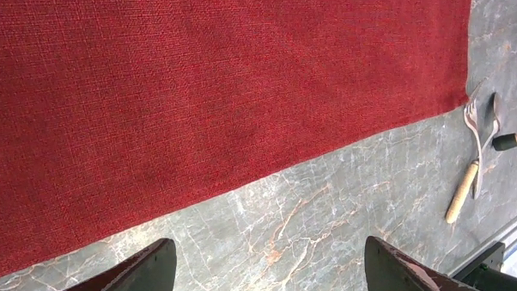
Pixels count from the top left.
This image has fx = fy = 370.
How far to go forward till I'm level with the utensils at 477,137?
24.0 cm
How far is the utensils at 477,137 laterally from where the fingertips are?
right 23.7 cm
